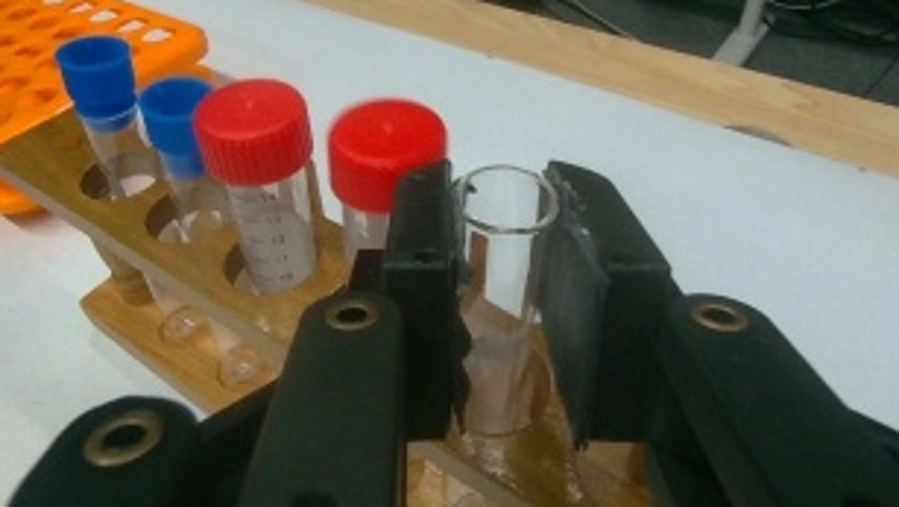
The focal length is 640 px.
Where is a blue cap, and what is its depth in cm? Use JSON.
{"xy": [171, 101], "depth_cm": 13.9}
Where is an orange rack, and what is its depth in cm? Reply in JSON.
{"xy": [19, 10], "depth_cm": 35.3}
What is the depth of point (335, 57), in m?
0.39
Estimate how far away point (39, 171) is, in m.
0.18
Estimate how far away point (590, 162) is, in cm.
30.4
